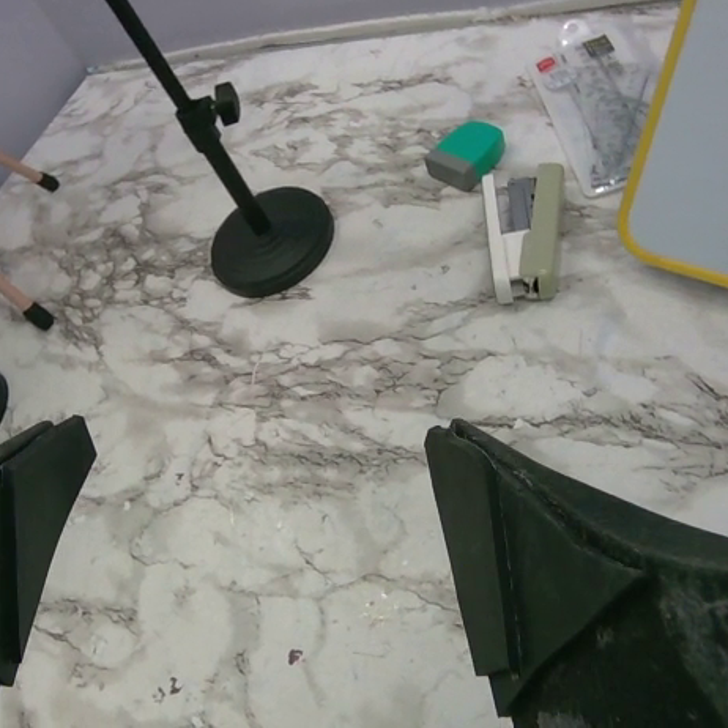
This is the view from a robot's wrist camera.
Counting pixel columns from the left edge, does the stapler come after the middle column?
yes

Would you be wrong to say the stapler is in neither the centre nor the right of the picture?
yes

